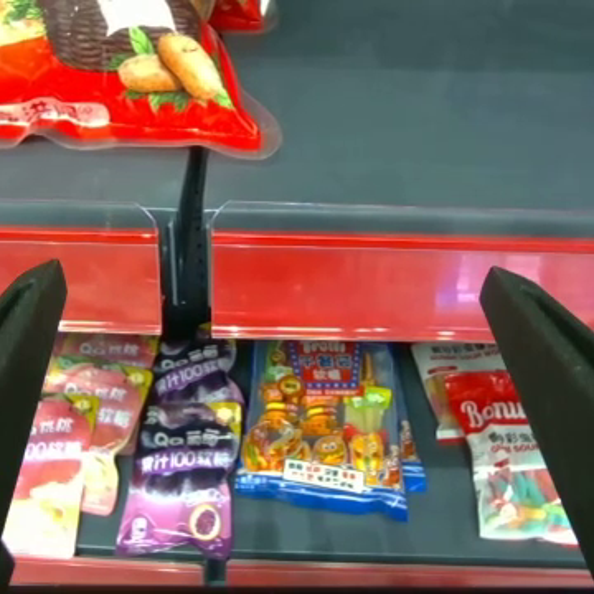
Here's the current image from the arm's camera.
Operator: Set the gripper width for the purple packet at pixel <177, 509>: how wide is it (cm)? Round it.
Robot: 10
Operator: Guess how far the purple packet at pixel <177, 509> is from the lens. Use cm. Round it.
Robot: 55
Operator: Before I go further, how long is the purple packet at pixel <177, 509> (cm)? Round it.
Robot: 15
